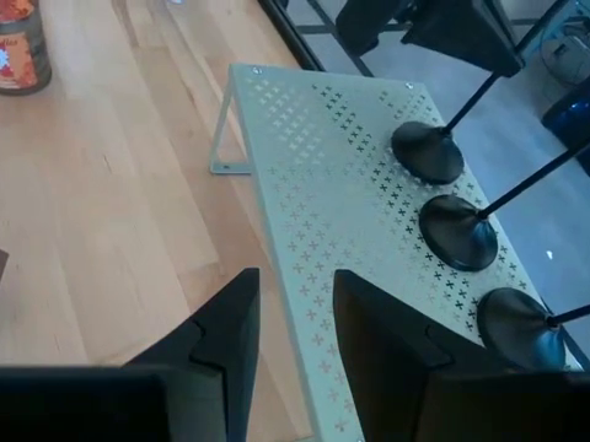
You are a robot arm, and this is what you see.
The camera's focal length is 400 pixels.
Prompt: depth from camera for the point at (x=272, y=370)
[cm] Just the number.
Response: 36.3

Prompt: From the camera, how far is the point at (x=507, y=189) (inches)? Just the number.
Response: 80.1

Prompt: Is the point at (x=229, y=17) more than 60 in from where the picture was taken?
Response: No

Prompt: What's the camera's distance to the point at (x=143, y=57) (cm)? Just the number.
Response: 50.2

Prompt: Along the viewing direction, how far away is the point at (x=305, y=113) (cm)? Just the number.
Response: 34.7

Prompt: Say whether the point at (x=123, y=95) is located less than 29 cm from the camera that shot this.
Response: No

